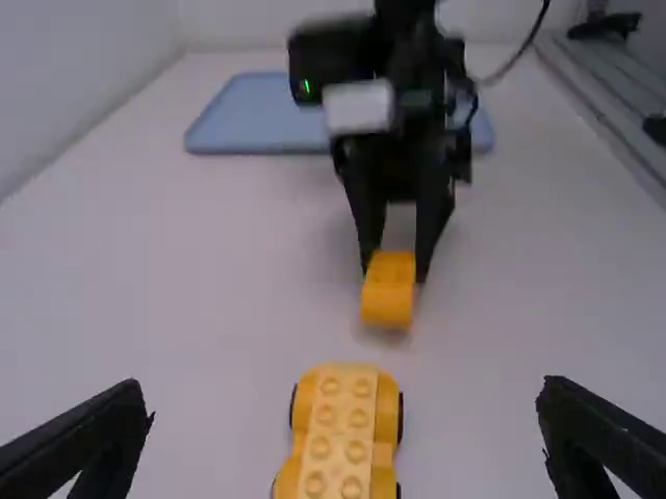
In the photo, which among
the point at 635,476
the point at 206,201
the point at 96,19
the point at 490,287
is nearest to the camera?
the point at 635,476

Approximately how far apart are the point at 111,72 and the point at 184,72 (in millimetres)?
145

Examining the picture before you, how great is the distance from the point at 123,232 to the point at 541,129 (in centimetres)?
50.2

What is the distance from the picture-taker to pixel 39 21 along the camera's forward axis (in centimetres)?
50.6

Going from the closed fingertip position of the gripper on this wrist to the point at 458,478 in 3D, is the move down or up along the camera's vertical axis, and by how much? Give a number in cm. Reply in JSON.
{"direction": "down", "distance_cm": 8.5}

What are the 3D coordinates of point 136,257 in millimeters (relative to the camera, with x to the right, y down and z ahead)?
(-182, 3, 359)

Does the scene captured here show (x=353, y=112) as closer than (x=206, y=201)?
Yes

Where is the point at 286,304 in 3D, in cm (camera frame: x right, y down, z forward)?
(-4.2, 3.9, 31.0)

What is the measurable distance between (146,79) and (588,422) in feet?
2.73

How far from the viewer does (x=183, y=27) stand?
0.82 m

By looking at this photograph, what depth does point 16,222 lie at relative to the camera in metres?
0.41

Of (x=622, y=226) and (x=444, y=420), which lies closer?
(x=444, y=420)

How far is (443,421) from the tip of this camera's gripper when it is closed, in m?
0.17

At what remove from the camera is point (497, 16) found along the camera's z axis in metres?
0.77

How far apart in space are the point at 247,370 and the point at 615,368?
23.8 cm

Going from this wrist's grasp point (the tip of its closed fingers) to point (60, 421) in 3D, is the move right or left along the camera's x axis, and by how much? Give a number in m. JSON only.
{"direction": "left", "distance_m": 0.050}

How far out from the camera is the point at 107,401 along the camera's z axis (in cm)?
8.0

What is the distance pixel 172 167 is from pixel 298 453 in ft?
1.27

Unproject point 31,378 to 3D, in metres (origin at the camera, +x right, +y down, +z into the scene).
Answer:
(-0.208, 0.084, 0.270)

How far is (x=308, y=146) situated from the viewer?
0.49m

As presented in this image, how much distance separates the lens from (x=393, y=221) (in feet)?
1.25

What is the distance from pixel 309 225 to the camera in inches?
15.13

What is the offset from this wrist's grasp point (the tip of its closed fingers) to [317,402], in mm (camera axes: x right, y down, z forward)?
(-13, 42, 113)

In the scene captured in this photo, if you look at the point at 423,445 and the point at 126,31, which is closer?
the point at 423,445

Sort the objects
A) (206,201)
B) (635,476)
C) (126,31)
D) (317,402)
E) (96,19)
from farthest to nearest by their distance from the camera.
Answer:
(126,31) > (96,19) > (206,201) > (317,402) > (635,476)

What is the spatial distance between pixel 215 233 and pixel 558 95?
0.54 m

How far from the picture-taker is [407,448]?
0.23 metres
